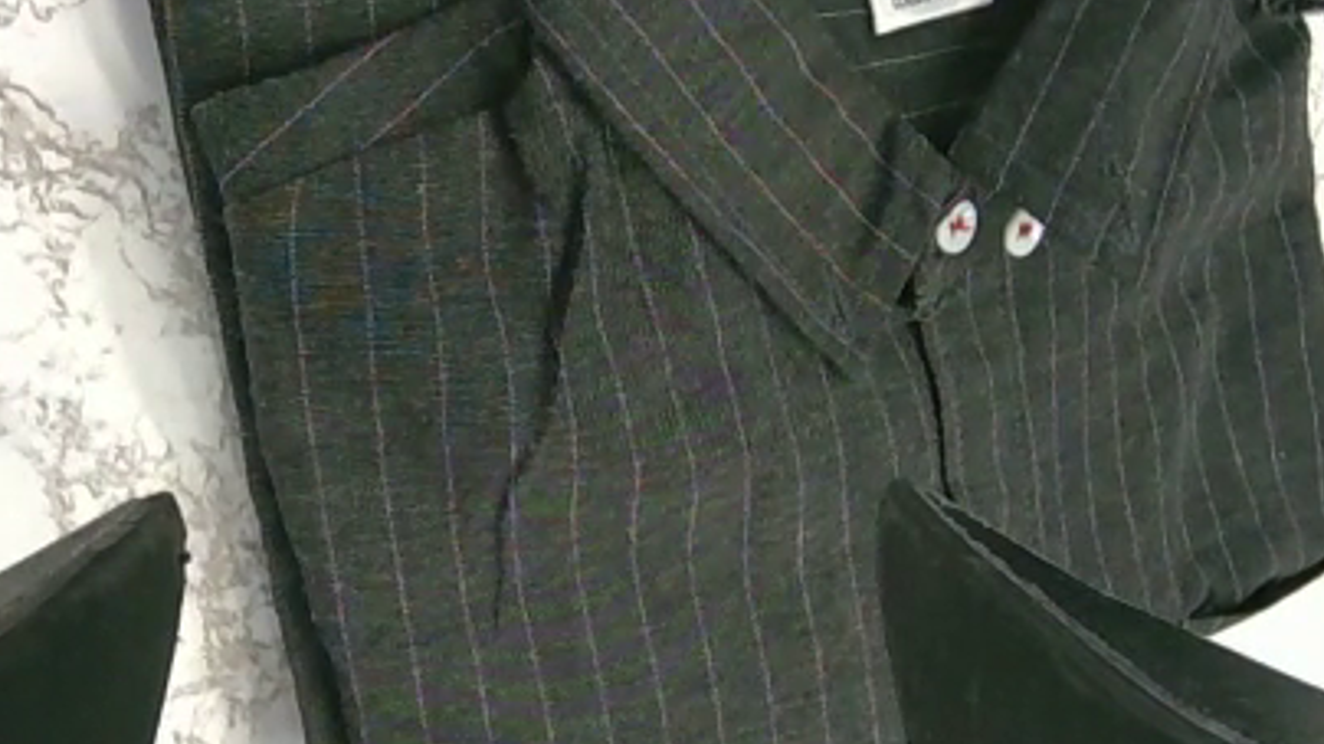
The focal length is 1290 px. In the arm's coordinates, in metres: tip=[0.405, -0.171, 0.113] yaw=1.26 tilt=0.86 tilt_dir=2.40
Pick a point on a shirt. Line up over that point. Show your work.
Shirt: pixel (784, 329)
Where the gripper would land: (334, 428)
Offset right in the image ≈ 0.088 m
Offset up in the image ≈ 0.013 m
Image right, in the arm's axes = (cos(yaw), sin(yaw)) = (cos(1.26), sin(1.26)) = (0.306, 0.952)
Image up, in the arm's axes = (-sin(yaw), cos(yaw)) = (-0.952, 0.306)
Move = offset right · image right + offset up · image up = 0.088 · (0.306, 0.952) + 0.013 · (-0.952, 0.306) = (0.015, 0.088) m
Goal = tip + move = (0.405, -0.171) + (0.015, 0.088) = (0.420, -0.083) m
Distance to move = √(0.015² + 0.088²) = 0.089 m
Lined up to begin with (within 0.02 m)? 0.089 ≥ 0.02, so no
